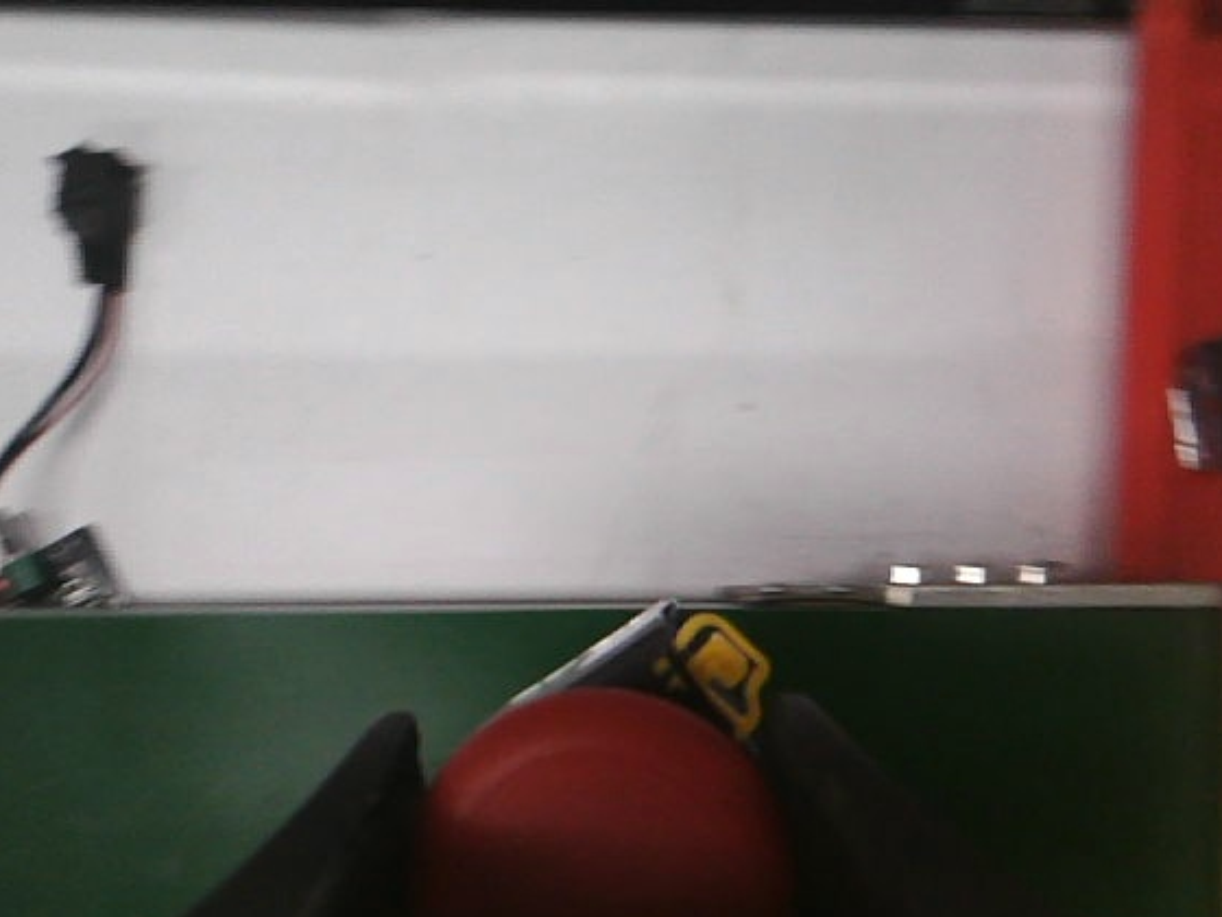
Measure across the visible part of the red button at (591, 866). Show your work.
True size ≈ 3.2 cm
Endpoints: (422, 866), (788, 866)
Size in the image = 788 − 422 = 366 px
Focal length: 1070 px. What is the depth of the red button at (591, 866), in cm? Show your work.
Depth = focal length × true size / size in the image = 1070 × 3.2 / 366 = 9.4 cm
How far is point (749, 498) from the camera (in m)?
0.315
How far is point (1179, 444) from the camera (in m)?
0.301
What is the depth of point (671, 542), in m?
0.314
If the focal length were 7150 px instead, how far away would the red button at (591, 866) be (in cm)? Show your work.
Depth = focal length × true size / size in the image = 7150 × 3.2 / 366 = 62.5 cm
